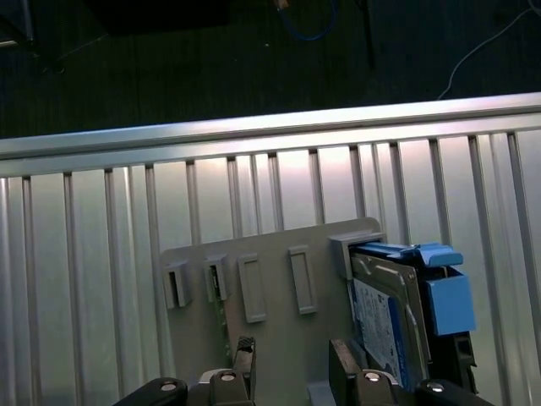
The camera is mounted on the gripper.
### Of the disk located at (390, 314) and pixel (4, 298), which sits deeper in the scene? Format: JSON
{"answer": "pixel (4, 298)"}

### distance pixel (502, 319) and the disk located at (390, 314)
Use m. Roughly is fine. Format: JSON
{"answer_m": 0.19}

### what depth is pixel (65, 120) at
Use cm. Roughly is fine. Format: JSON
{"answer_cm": 114}

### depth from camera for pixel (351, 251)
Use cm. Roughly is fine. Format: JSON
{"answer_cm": 28}

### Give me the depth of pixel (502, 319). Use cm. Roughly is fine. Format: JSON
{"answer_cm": 32}

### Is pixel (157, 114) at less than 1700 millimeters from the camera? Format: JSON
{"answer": true}

